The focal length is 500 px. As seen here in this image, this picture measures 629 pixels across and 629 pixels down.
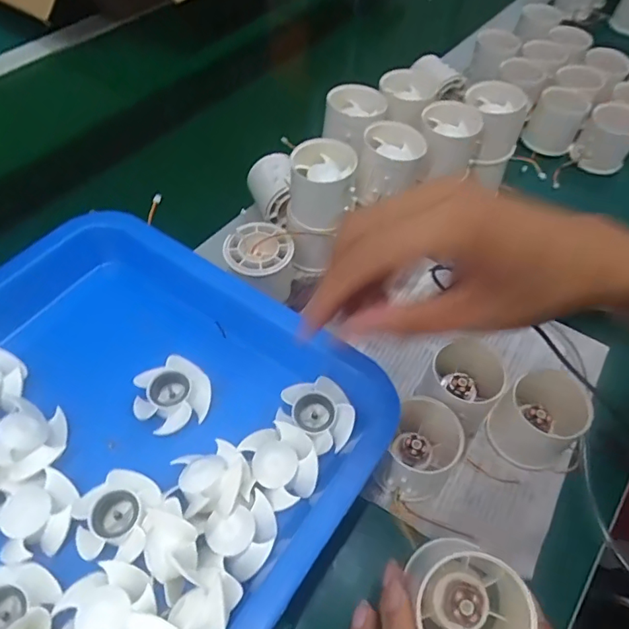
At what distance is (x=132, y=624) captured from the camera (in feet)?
0.68

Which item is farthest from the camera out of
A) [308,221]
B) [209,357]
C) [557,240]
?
[308,221]

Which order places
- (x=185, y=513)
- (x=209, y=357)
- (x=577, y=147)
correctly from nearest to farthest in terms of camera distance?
(x=185, y=513)
(x=209, y=357)
(x=577, y=147)

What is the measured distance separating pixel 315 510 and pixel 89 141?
2.449 ft

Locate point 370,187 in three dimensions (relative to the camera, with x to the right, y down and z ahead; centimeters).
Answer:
(4.5, -10.3, 40.2)

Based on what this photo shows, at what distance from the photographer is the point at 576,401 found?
351 millimetres

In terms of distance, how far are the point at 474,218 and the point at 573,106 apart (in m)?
0.46

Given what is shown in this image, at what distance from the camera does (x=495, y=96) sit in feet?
1.48

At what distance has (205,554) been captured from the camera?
0.24m

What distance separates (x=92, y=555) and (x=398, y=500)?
190 mm

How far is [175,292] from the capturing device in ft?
1.13

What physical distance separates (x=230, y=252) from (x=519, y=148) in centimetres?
36.9

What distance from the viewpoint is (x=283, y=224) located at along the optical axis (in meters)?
0.46

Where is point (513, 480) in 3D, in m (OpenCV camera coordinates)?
(0.139, 0.116, 0.346)

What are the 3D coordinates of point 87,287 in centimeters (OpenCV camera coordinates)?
(-16.3, -1.9, 35.6)

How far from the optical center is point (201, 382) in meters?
0.29

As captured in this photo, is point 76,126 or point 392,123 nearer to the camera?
point 392,123

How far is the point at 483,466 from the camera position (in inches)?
13.81

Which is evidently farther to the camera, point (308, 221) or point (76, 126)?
point (76, 126)

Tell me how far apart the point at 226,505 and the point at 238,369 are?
96 millimetres

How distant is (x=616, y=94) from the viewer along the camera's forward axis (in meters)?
0.54

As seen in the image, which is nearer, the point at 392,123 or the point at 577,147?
the point at 392,123

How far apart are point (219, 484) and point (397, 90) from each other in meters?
0.38
